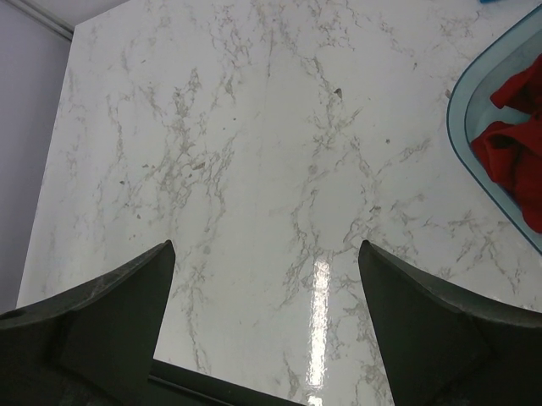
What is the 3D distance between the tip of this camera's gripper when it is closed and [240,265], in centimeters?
31.4

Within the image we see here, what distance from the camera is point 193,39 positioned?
1.950 ft

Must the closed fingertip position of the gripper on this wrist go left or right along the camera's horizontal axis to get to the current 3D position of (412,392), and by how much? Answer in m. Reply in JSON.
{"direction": "right", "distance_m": 0.044}

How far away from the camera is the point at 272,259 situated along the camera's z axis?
43.3 centimetres

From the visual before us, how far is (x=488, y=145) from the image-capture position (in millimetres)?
245

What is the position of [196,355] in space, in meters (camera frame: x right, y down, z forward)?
(-0.102, 0.213, 0.461)

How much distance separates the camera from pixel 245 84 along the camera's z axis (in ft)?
1.685

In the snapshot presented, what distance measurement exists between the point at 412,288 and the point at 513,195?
222 mm

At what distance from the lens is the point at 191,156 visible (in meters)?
0.538

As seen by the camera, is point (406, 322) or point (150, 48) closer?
point (406, 322)

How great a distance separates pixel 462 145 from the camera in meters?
0.279

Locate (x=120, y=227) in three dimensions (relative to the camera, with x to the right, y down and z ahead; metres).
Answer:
(-0.267, 0.043, 0.591)

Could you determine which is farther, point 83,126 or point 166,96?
point 83,126

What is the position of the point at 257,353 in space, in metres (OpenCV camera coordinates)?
(-0.015, 0.190, 0.417)

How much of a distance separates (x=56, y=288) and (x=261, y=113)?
0.534m

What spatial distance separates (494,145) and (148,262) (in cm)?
25.8

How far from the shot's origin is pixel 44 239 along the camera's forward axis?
2.311ft

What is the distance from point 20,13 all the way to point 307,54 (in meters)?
0.743

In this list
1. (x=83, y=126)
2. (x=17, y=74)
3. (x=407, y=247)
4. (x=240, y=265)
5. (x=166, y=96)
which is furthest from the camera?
(x=17, y=74)

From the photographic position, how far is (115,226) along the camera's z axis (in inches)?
23.57

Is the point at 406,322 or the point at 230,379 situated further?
the point at 230,379

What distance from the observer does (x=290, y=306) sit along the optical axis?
1.341ft

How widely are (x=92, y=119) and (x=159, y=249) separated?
68.9 centimetres

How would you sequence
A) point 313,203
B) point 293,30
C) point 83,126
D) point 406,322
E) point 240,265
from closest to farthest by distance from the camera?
point 406,322 < point 313,203 < point 240,265 < point 293,30 < point 83,126

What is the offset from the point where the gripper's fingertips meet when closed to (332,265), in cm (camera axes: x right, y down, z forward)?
(7.6, 5.2, 24.3)

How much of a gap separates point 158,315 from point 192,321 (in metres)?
0.375

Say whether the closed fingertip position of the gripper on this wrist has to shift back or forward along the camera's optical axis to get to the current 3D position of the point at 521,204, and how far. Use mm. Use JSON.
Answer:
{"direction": "forward", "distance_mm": 103}
